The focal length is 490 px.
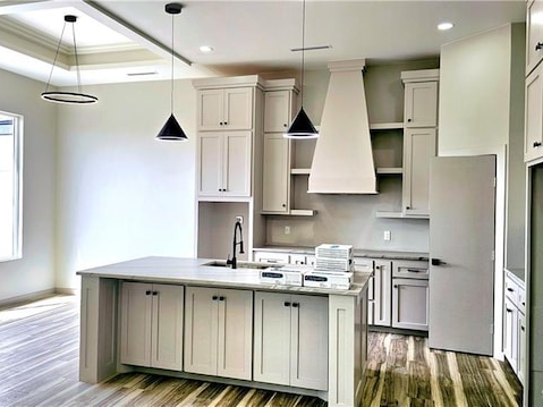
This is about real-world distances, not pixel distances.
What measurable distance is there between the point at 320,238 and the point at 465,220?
2005mm

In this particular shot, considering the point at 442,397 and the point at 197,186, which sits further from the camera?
the point at 197,186

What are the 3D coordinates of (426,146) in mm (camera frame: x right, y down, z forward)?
(1784, -653, 5752)

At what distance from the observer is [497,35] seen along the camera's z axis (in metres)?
4.84

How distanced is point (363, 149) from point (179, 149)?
8.67 feet

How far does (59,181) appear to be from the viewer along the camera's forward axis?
746 centimetres

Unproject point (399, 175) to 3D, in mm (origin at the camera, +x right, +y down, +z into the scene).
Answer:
(1566, -348, 6107)

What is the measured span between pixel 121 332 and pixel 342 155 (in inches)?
130

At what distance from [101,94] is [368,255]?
4630mm

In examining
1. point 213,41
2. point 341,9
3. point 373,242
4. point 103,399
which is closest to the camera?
point 103,399

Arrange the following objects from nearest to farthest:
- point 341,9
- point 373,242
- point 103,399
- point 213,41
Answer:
1. point 103,399
2. point 341,9
3. point 213,41
4. point 373,242

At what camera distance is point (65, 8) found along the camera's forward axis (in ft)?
15.2

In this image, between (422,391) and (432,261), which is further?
(432,261)

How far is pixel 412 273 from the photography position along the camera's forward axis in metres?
5.57

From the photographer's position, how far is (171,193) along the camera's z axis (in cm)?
701

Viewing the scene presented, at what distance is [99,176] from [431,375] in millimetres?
5361

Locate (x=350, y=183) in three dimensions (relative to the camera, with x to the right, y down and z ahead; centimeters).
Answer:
(95, -24, 594)

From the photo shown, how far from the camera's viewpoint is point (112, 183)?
7.28 m

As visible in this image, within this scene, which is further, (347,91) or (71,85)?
(71,85)

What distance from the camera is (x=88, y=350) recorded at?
3.88m

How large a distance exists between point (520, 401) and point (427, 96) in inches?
131

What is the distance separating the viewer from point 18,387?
378 cm

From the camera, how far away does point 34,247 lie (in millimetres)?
7034
